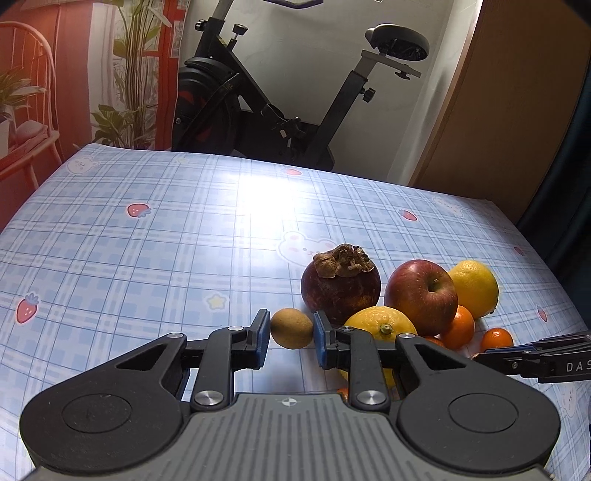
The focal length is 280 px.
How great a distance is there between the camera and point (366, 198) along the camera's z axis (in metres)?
0.382

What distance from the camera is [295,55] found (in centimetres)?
101.2

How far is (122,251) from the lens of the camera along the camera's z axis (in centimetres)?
22.0

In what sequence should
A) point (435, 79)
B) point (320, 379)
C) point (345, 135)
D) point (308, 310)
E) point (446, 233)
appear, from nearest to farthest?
point (320, 379) → point (308, 310) → point (446, 233) → point (435, 79) → point (345, 135)

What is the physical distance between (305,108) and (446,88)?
2.417ft

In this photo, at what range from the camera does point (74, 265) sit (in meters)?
0.193

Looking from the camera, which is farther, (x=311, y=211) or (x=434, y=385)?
(x=311, y=211)

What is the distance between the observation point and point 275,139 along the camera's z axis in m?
0.976

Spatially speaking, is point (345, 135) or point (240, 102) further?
point (345, 135)

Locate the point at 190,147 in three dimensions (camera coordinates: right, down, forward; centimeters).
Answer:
(-42.7, -44.4, 108.0)

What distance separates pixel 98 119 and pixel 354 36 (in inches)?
40.48

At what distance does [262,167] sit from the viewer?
388 millimetres

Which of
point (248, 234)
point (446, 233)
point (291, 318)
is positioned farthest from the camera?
point (446, 233)

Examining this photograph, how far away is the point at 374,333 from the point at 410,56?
0.893 metres

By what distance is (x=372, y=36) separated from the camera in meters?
0.583

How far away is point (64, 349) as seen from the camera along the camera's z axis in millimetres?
141

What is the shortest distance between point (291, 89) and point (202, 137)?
0.464m

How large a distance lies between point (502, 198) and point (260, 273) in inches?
25.48

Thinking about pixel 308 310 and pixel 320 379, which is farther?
pixel 308 310

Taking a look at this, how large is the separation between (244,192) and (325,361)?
10.21 inches

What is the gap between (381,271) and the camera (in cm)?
27.4

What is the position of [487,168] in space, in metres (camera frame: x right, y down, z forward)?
(0.469, -0.192, 0.507)

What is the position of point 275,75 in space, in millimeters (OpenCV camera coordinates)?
(-62, -804, 1087)
